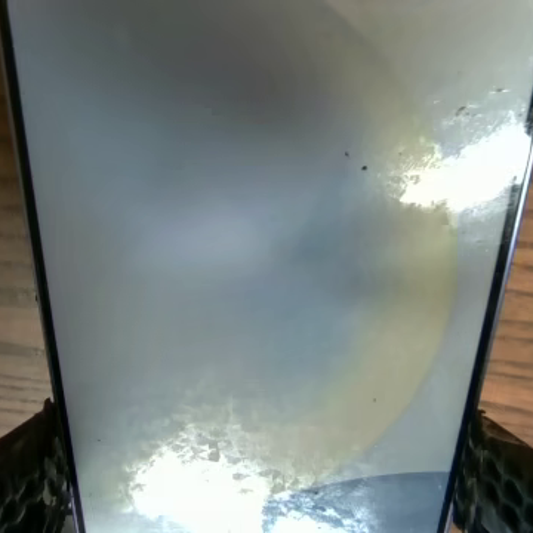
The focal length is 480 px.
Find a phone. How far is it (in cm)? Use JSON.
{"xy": [276, 145], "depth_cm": 6.7}
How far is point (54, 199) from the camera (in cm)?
7.0
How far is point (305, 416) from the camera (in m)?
0.084
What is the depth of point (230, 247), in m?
0.073
